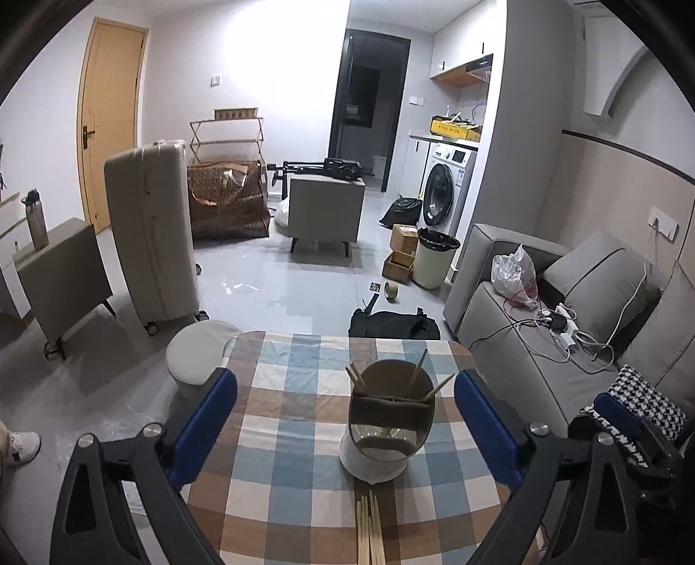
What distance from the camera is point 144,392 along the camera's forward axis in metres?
0.706

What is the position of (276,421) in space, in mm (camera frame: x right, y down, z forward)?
(-122, 239, 420)

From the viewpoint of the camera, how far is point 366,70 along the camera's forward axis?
258.9 centimetres

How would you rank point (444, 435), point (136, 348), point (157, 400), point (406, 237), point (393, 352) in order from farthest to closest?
point (406, 237) > point (136, 348) > point (157, 400) > point (393, 352) > point (444, 435)

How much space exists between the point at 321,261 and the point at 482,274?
0.973 meters

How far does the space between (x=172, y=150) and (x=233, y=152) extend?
1.754 m

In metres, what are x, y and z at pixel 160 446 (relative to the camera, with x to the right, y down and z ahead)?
(-0.057, 0.049, 0.057)

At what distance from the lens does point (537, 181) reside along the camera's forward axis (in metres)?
1.309

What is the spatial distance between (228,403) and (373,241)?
199.5cm

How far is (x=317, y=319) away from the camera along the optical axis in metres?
1.215

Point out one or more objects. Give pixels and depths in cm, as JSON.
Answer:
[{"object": "white cylindrical holder", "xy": [387, 422], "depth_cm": 33.6}, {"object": "round stool", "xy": [198, 351], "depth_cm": 71.4}, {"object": "grey sofa", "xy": [540, 347], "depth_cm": 67.0}, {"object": "black bag", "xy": [393, 325], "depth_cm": 109.6}, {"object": "tabletop", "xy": [273, 445], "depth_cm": 38.0}]

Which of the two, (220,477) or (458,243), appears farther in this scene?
(458,243)

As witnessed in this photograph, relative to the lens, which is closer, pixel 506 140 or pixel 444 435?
pixel 444 435

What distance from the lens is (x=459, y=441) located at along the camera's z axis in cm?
41.8

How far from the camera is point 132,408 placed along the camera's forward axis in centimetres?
64.2

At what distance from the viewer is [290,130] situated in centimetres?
225.1

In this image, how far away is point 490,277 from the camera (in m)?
0.986
